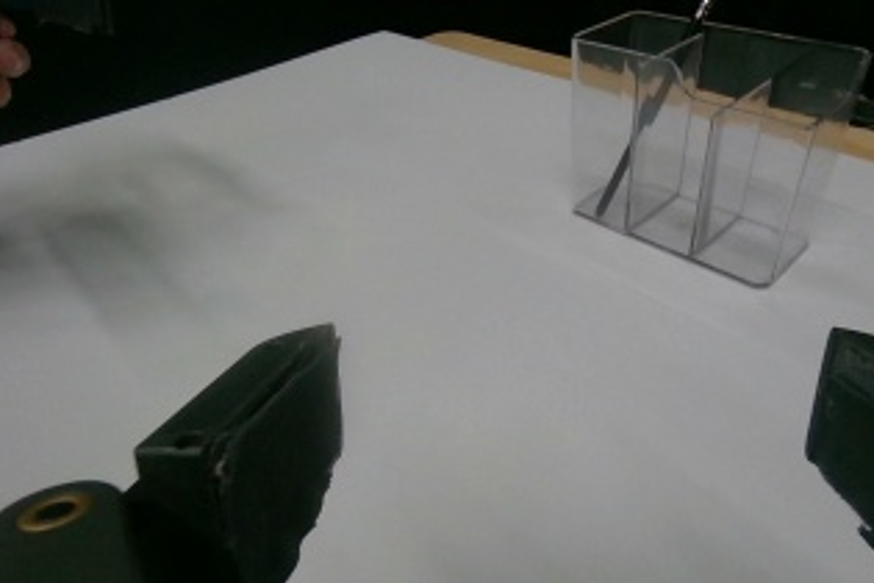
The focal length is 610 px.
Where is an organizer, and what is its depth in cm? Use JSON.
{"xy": [717, 109], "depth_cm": 26.7}
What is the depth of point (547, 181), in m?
0.401
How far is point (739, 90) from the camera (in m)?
0.308
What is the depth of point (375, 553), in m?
0.208
